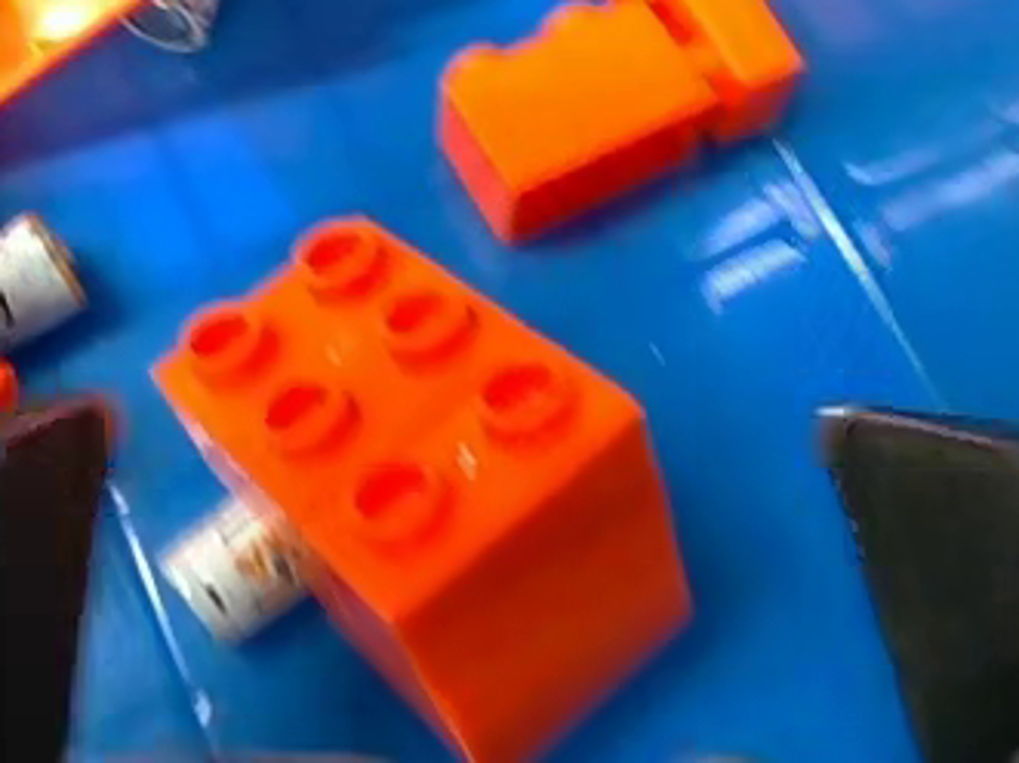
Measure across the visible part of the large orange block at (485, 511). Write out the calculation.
True size ~ 5.4 cm
Endpoints: (274, 275), (629, 672)
Size in pixels = sqrt((629 - 274)**2 + (672 - 275)**2) = 533 px
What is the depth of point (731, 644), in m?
0.137
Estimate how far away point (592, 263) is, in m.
0.156
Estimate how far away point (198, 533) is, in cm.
13.2
